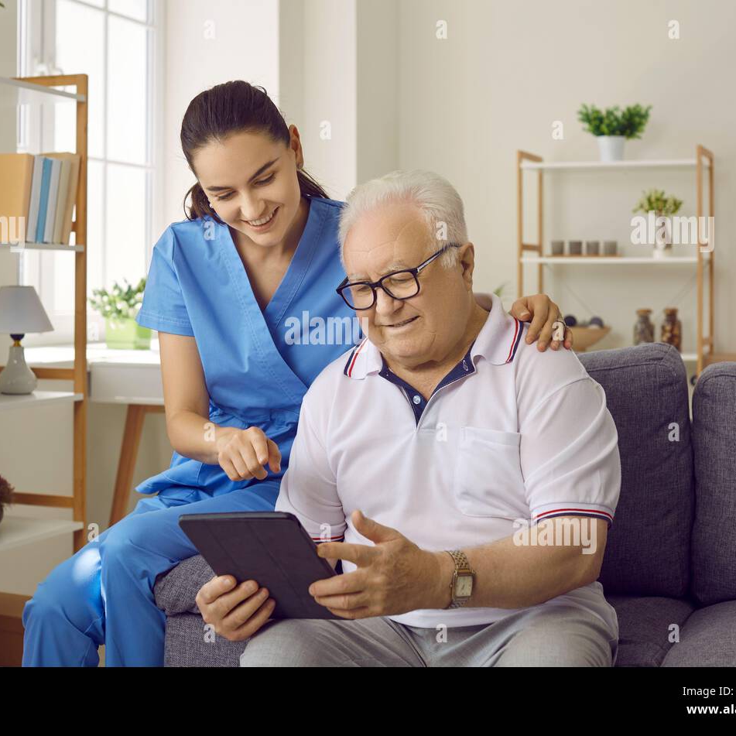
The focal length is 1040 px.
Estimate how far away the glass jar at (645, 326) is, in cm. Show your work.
Edge pixels: (644, 308), (644, 343)
Actual size ≈ 14.2 cm
Size in pixels = 343 − 308 = 35 px
Distance = focal length × actual size / size in pixels = 1040 × 14.2 / 35 = 421.9 cm
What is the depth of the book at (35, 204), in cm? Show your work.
Edge pixels: (38, 156), (30, 242)
Actual size ≈ 21.8 cm
Size in pixels = √((38 − 30)² + (242 − 156)²) = 86 px
Distance = focal length × actual size / size in pixels = 1040 × 21.8 / 86 = 263.6 cm
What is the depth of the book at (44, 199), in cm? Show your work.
Edge pixels: (50, 158), (43, 243)
Actual size ≈ 21.6 cm
Size in pixels = √((50 − 43)² + (243 − 158)²) = 85 px
Distance = focal length × actual size / size in pixels = 1040 × 21.6 / 85 = 264.3 cm
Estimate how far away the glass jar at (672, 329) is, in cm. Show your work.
Edge pixels: (676, 308), (676, 350)
Actual size ≈ 16.5 cm
Size in pixels = 350 − 308 = 42 px
Distance = focal length × actual size / size in pixels = 1040 × 16.5 / 42 = 408.6 cm
